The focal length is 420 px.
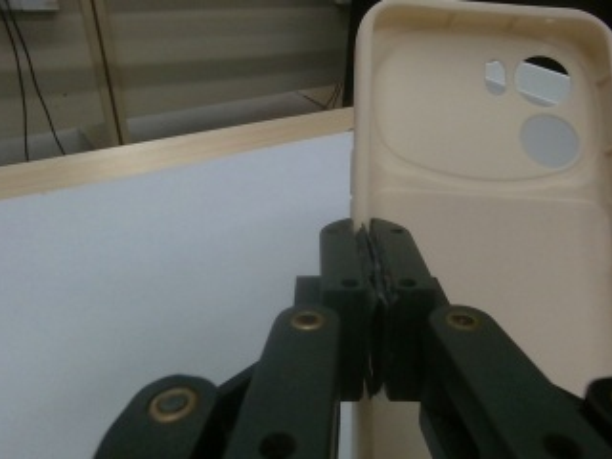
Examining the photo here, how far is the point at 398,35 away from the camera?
0.135 m

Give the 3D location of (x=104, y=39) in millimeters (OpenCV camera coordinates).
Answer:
(-603, -570, 1259)

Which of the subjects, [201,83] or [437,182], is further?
[201,83]

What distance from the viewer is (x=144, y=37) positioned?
1.322 meters

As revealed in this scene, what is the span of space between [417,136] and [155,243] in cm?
22.0

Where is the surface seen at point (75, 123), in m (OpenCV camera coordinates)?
(-0.726, -0.335, 1.331)

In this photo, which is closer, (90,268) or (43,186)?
(90,268)

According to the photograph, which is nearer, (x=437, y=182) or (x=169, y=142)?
(x=437, y=182)

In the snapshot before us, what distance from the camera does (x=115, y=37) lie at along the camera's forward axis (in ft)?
4.186

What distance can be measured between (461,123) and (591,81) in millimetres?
42

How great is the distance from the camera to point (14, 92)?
118.1cm

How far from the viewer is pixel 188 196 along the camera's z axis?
34.3 cm

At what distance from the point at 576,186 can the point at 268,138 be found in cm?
40.0

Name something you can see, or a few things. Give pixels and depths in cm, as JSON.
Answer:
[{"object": "phone case", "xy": [488, 238], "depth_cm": 11.2}]

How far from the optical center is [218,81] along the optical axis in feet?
5.087

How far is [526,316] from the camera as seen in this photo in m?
0.106

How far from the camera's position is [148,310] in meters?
0.248

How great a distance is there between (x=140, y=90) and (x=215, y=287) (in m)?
1.336
